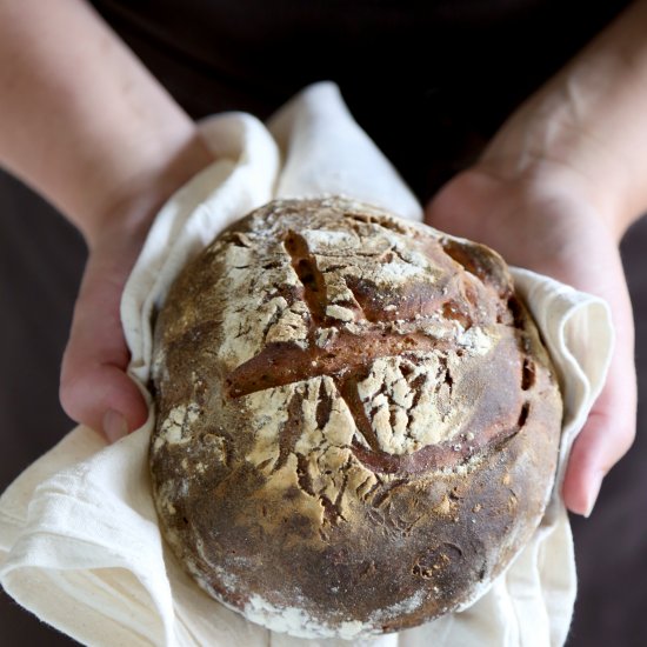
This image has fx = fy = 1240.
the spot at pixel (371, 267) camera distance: 58.9 cm
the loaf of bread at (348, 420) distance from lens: 55.7 cm
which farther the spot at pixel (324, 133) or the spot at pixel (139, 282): the spot at pixel (324, 133)
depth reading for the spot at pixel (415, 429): 56.0 cm
